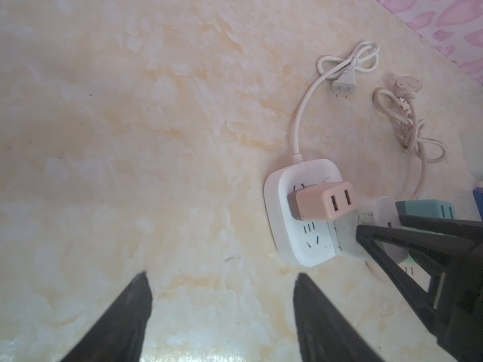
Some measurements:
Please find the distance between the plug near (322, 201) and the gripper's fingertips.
14.4 cm.

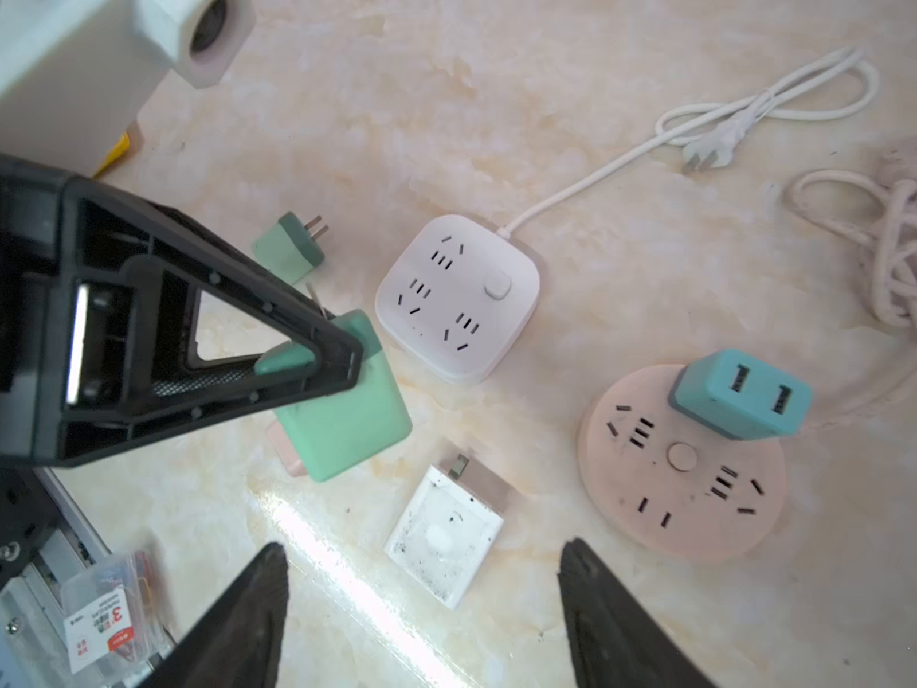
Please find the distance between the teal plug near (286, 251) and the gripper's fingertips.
26.6 cm.

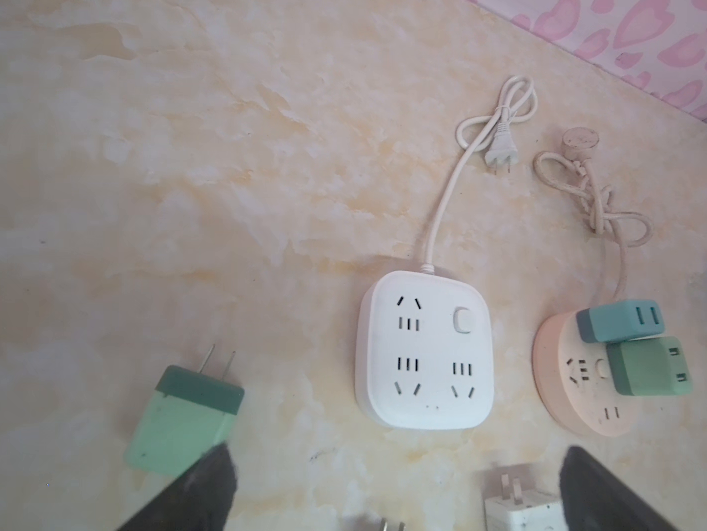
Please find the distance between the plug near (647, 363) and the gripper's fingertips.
26.4 cm.

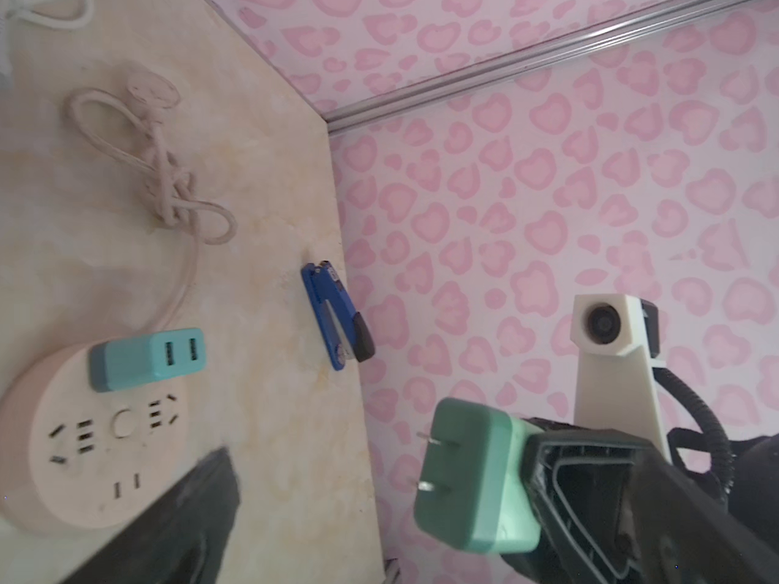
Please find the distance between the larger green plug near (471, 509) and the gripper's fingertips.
4.8 cm.

